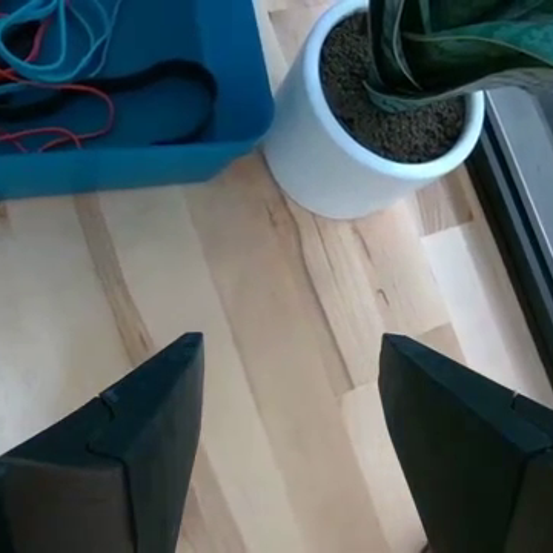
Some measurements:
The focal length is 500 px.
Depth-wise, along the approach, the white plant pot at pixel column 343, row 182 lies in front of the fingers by 0.150 m.
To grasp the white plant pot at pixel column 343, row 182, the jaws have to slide right.
